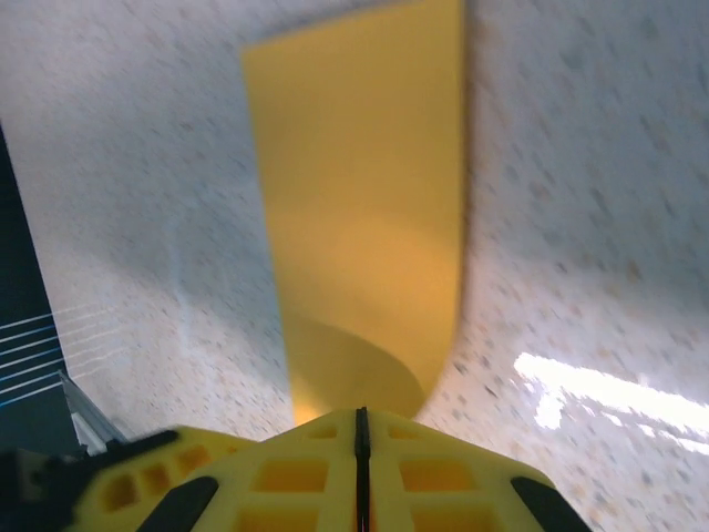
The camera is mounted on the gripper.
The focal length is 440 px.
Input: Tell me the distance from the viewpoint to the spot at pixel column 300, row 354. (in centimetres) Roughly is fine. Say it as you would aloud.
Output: twenty-one centimetres
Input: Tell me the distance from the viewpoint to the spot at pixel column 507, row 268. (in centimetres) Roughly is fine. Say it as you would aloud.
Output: thirteen centimetres
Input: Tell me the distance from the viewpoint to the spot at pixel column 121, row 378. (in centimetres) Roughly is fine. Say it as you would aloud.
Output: forty-three centimetres
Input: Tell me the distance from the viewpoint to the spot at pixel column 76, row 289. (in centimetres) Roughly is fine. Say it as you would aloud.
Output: forty-seven centimetres
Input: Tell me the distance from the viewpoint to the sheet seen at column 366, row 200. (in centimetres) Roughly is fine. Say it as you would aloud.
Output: sixteen centimetres
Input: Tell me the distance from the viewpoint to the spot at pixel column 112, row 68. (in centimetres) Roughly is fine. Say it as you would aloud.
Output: twenty-seven centimetres
